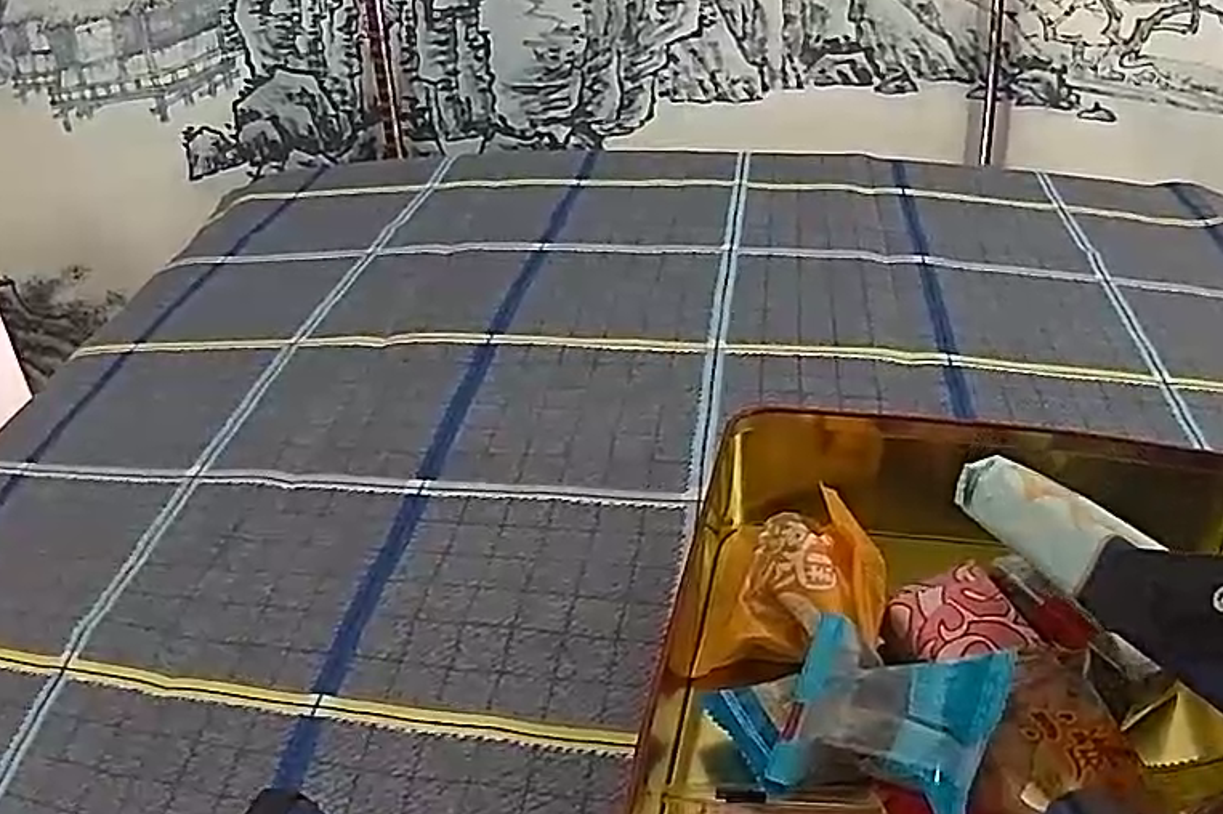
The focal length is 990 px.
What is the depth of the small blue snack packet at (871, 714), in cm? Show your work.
Actual size ≈ 4.5 cm
Edge pixels: (798, 696), (986, 743)
Size in pixels = sqrt((986 - 798)^2 + (743 - 696)^2) = 194 px
Distance = focal length * actual size / size in pixels = 990 * 4.5 / 194 = 23.0 cm
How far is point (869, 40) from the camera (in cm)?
70.9
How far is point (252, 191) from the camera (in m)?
0.655
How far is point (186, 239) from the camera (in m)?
0.819
